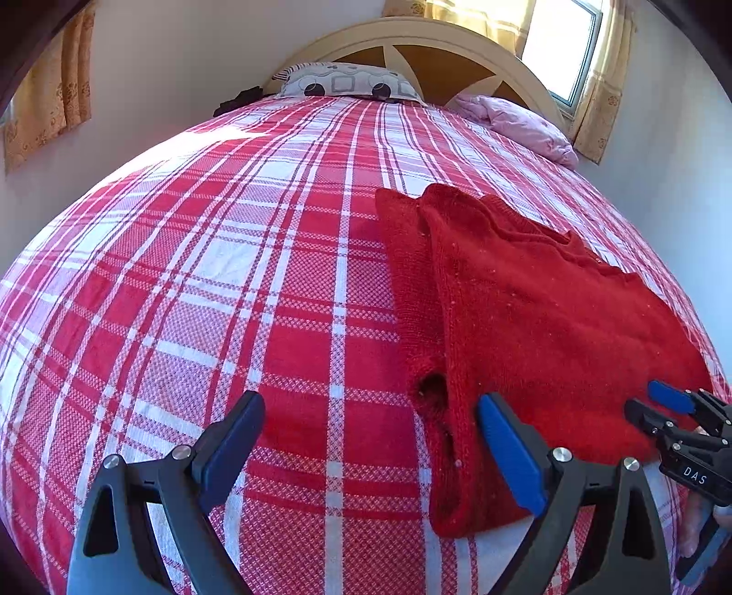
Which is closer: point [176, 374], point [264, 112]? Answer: point [176, 374]
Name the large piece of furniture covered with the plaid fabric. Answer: A bed
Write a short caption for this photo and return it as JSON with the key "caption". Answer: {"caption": "Grippers beside a folded red garment on a plaid-covered bed"}
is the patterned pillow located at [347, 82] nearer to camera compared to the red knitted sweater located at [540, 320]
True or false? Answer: False.
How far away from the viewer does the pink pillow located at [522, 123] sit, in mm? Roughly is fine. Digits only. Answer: 852
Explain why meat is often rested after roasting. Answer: Resting lets the juices redistribute so the meat stays moist when it is cut.
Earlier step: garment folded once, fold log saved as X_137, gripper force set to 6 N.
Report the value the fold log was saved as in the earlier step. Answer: X_137
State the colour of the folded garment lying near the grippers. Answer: Red
